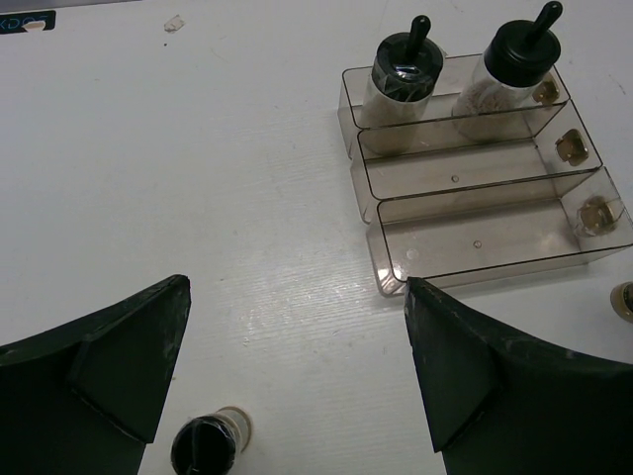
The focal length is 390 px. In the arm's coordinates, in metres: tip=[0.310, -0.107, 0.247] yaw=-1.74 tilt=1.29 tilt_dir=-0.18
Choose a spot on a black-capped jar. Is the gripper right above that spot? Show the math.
Black-capped jar: pixel (207, 444)
Going straight down, the gripper lands at: (291, 356)
Error right in the picture ≈ -0.052 m
Error up in the picture ≈ -0.067 m
Picture right, in the arm's axes = (cos(yaw), sin(yaw)) = (cos(-1.74), sin(-1.74)) = (-0.168, -0.986)
Picture up, in the arm's axes = (-sin(yaw), cos(yaw)) = (0.986, -0.168)
Move = error right · picture right + error up · picture up = -0.052 · (-0.168, -0.986) + (-0.067) · (0.986, -0.168) = (-0.057, 0.063) m
Target = tip + move = (0.310, -0.107) + (-0.057, 0.063) = (0.253, -0.044) m
Length of the move = √((-0.057)² + 0.063²) = 0.085 m
Lined up (within 0.02 m)? 0.085 ≥ 0.02, so no
